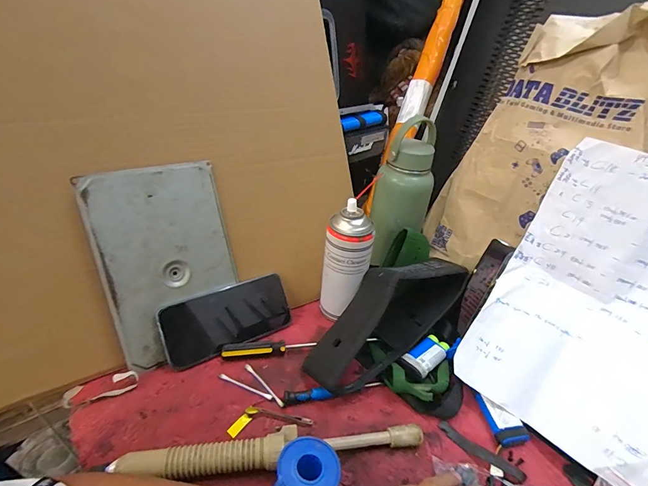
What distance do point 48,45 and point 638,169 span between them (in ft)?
1.80

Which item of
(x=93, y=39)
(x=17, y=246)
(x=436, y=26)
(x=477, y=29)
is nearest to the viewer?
(x=93, y=39)

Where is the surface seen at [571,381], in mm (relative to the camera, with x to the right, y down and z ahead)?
(279, 156, 392)

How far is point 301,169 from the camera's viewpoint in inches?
22.40

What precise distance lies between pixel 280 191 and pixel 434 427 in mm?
396

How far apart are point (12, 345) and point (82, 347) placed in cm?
6.3

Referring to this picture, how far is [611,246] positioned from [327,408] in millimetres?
376

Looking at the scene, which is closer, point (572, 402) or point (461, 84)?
point (572, 402)

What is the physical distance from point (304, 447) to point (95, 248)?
0.30 metres

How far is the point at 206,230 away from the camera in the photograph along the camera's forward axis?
473 mm

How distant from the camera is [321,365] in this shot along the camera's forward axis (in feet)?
1.42

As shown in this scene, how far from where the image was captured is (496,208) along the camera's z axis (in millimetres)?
494

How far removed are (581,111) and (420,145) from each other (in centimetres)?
19.3

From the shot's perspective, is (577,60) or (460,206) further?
(460,206)

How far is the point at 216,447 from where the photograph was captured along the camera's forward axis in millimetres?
351

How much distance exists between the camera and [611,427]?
361mm

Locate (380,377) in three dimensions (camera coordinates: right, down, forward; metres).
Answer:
(0.072, 0.171, 0.448)

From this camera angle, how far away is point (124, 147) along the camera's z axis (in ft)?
1.66

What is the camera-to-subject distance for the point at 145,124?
0.48 meters

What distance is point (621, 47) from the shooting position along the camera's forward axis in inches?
15.36

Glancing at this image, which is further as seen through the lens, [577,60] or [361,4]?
[361,4]

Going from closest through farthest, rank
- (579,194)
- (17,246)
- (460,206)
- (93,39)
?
(93,39) < (17,246) < (579,194) < (460,206)

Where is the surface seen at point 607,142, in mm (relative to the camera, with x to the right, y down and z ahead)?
(313, -111, 381)
